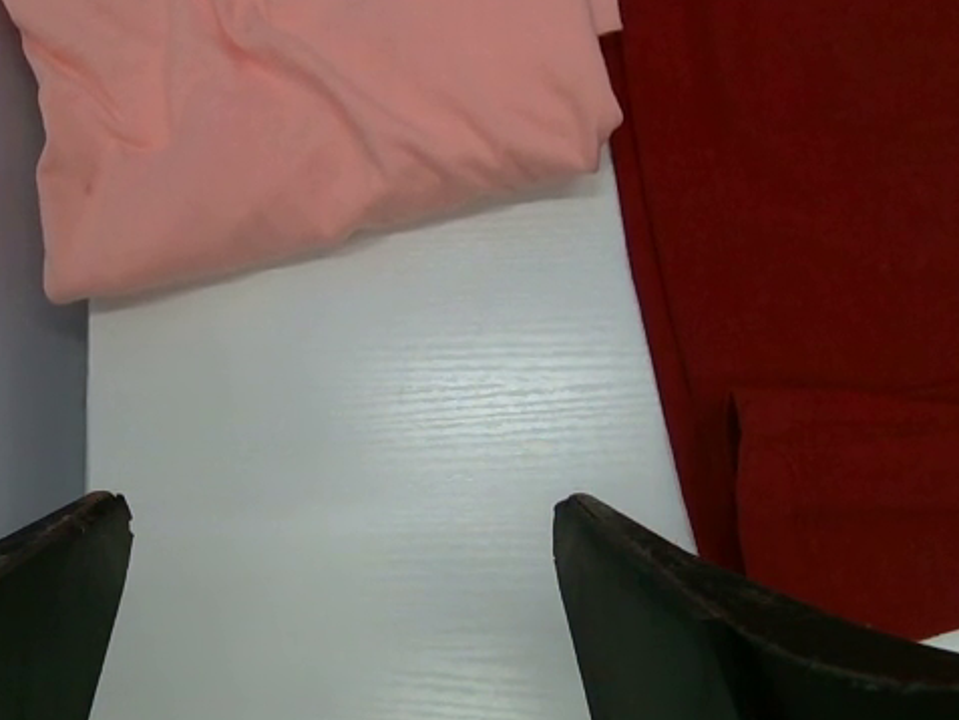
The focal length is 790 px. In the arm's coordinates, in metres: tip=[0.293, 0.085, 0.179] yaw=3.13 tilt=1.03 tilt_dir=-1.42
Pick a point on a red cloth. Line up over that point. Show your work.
Red cloth: at (809, 71)
Spot straight below the gripper: (463, 509)
Offset right in the image: about 0.133 m
Offset up in the image: about 0.159 m
Image right, in the arm's axes = (cos(yaw), sin(yaw)) = (cos(3.13), sin(3.13)) = (-1.000, 0.012)
Image up, in the arm's axes = (-sin(yaw), cos(yaw)) = (-0.012, -1.000)
Move = offset right * image right + offset up * image up = 0.133 * (-1.000, 0.012) + 0.159 * (-0.012, -1.000) = (-0.135, -0.157) m
Target = tip + move = (0.293, 0.085) + (-0.135, -0.157) = (0.158, -0.072) m
Distance to move = sqrt((-0.135)^2 + (-0.157)^2) = 0.207 m
Already lined up (within 0.02 m)? 0.207 >= 0.02, so no
